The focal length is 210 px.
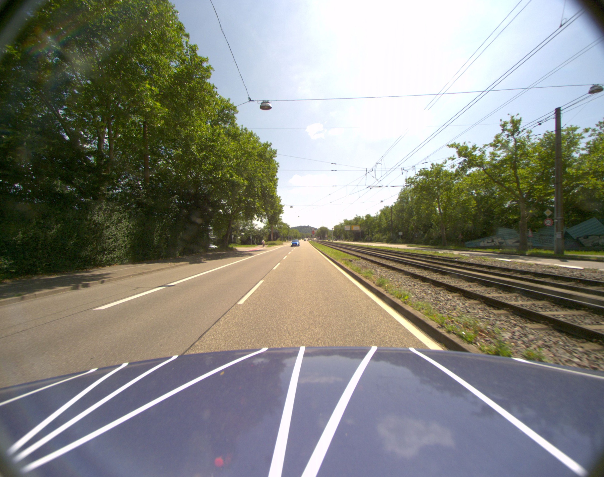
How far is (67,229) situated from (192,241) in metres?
11.7

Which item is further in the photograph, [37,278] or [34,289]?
[37,278]

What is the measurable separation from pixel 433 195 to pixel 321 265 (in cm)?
2396

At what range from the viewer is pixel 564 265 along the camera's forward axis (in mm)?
12220

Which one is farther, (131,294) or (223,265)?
(223,265)

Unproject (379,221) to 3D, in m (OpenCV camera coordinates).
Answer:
(27.66, -7.06, 77.25)

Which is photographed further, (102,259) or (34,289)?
(102,259)

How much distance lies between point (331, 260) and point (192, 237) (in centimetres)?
1555

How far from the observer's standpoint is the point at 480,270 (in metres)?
10.4

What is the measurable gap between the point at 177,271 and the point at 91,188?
749 cm

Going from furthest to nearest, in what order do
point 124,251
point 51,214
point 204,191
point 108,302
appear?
point 204,191, point 124,251, point 51,214, point 108,302

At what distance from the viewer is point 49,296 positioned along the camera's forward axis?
699 cm

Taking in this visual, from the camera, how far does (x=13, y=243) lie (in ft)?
28.3

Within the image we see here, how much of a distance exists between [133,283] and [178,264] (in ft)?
19.6

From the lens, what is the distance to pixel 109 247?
1263 cm

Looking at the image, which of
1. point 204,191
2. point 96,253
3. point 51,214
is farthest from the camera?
point 204,191

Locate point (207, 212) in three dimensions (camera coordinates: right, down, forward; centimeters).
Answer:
(-986, -295, 2190)

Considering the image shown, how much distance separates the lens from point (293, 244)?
45.1 metres

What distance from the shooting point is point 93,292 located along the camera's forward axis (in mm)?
7868

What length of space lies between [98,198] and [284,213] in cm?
2483

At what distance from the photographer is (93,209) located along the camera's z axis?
39.6ft

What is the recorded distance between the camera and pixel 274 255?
22.7 meters

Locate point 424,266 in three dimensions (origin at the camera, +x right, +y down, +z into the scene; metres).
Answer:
(6.50, 1.36, 11.38)
